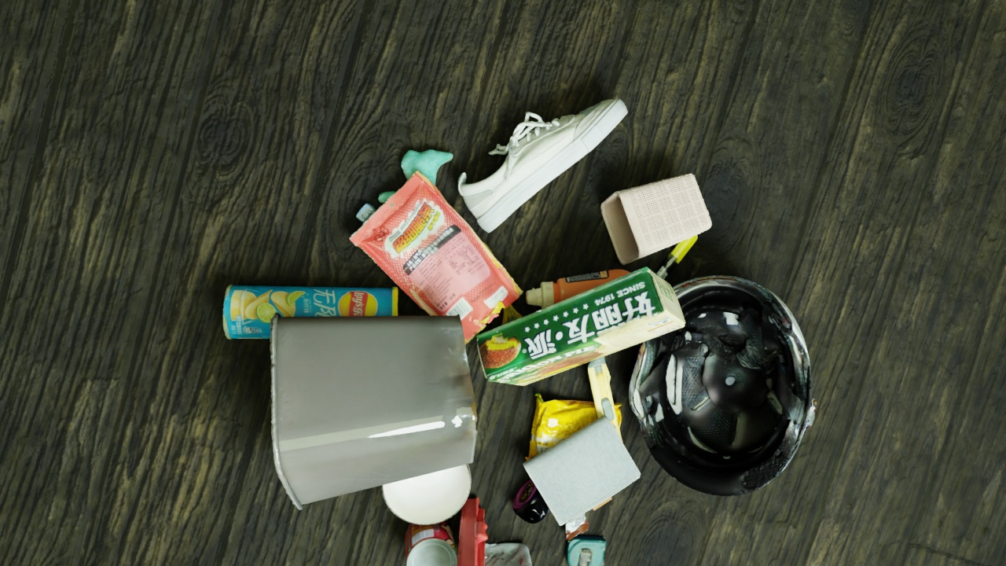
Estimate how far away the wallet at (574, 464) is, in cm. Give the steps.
Opposite edges: (541, 495), (624, 445)
Actual span parallel to the image plane ~ 13.0 cm
Span in the image = sqrt((624 - 541)**2 + (495 - 445)**2) = 97 px
Focal length ~ 720 px
Depth = focal length * actual span / span in the image = 720 * 13.0 / 97 = 96.5 cm
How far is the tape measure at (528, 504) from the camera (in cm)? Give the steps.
Opposite edges: (519, 487), (540, 521)
Actual span parallel to the image plane ~ 5.5 cm
Span in the image = sqrt((540 - 519)**2 + (521 - 487)**2) = 40 px
Depth = focal length * actual span / span in the image = 720 * 5.5 / 40 = 99.0 cm
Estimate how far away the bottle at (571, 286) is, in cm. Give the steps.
Opposite edges: (528, 304), (619, 268)
Actual span parallel to the image plane ~ 13.2 cm
Span in the image = sqrt((619 - 528)**2 + (304 - 268)**2) = 98 px
Depth = focal length * actual span / span in the image = 720 * 13.2 / 98 = 97.0 cm
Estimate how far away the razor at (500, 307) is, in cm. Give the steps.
Opposite edges: (481, 240), (485, 324)
Actual span parallel to the image plane ~ 11.4 cm
Span in the image = sqrt((485 - 481)**2 + (324 - 240)**2) = 84 px
Depth = focal length * actual span / span in the image = 720 * 11.4 / 84 = 97.7 cm
